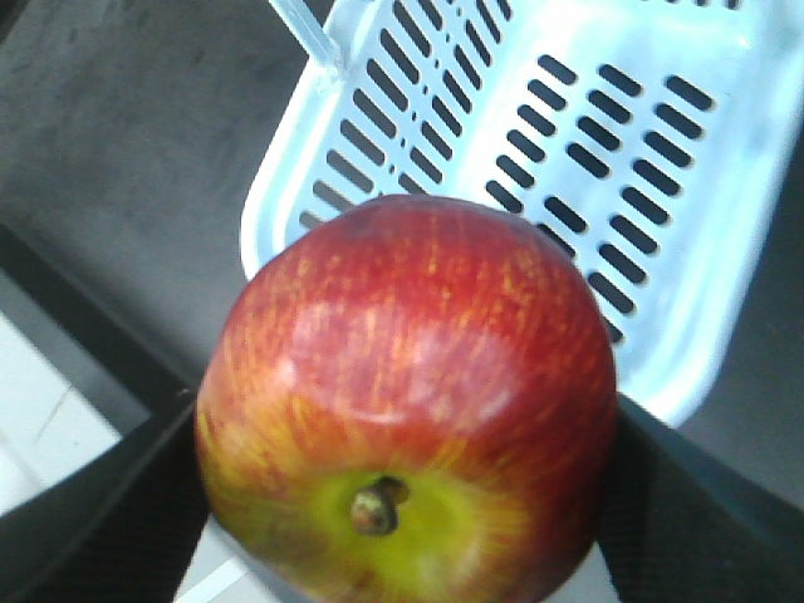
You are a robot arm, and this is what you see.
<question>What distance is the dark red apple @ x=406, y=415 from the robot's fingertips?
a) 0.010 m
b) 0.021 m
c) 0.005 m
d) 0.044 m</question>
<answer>d</answer>
